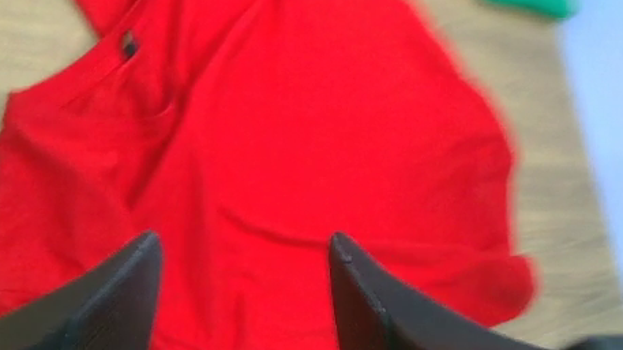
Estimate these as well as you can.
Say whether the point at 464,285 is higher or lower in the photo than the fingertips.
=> In the photo, the point at 464,285 appears lower than the fingertips.
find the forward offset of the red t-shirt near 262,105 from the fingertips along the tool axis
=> The gripper's remaining advance to be level with the red t-shirt near 262,105 is 268 mm.
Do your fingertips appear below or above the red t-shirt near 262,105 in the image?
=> The fingertips appear below the red t-shirt near 262,105 in the image.
